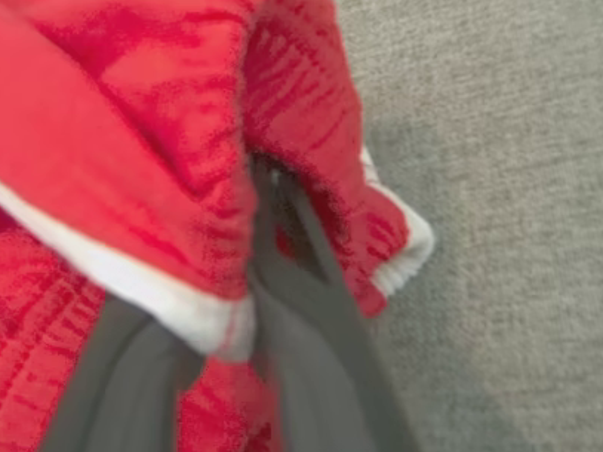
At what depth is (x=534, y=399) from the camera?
12.0 centimetres

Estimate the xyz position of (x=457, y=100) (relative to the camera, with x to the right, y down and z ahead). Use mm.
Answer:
(29, -24, 140)

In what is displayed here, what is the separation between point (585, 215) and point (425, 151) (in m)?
0.029

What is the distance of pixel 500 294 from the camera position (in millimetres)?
127

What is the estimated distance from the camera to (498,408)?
0.122 metres

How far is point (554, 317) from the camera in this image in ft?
0.402

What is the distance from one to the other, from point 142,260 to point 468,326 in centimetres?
6.5

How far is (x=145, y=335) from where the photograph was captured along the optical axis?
75 millimetres

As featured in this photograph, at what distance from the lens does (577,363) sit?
120mm

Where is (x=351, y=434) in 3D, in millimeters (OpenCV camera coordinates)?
(4, 18, 67)

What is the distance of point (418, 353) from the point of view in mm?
129

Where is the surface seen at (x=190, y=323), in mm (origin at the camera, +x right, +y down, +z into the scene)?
(-12, 10, 78)

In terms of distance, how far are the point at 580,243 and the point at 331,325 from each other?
0.205ft

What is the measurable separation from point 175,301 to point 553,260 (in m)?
0.070

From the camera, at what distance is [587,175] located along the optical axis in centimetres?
12.6

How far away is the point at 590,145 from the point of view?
0.128 meters
